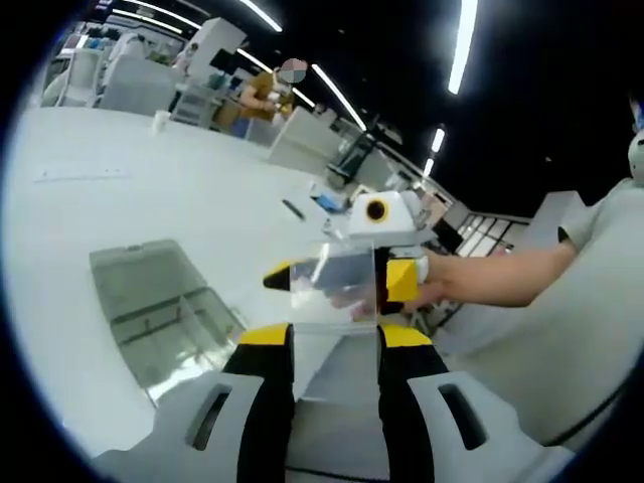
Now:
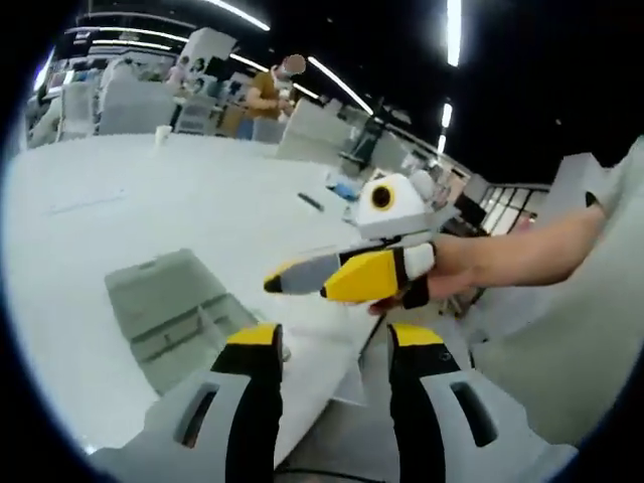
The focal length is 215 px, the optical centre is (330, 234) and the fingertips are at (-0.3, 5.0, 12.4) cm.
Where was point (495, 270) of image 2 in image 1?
[473, 287]
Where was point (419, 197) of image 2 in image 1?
[409, 215]
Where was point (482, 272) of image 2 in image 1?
[462, 287]
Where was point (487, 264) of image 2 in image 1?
[467, 280]
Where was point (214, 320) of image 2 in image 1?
[195, 311]
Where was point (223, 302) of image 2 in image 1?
[203, 295]
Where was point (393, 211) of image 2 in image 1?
[386, 225]
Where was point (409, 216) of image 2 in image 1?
[398, 231]
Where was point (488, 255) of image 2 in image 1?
[469, 272]
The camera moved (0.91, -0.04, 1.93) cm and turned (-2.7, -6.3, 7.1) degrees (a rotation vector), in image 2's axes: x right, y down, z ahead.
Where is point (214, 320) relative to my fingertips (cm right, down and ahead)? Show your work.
In image 1: (195, 311)
Lens distortion: too large to triangulate
Depth ≈ 24.0 cm
Right of the camera ≈ -15.5 cm
Down from the camera ≈ 11.6 cm
Offset = (right, down, depth) − fingertips = (-15.5, 11.6, 24.0) − (-0.3, 5.0, 12.4) = (-15.2, 6.6, 11.6) cm
Would closing now pinch that exact spot? no
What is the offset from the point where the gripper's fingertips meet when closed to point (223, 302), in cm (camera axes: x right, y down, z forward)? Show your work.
In image 1: (203, 295)
Lens distortion: too large to triangulate
Depth ≈ 25.0 cm
Right of the camera ≈ -14.2 cm
Down from the camera ≈ 9.1 cm
Offset = (right, down, depth) − fingertips = (-14.2, 9.1, 25.0) − (-0.3, 5.0, 12.4) = (-13.9, 4.1, 12.6) cm
Would closing now pinch that exact spot? no
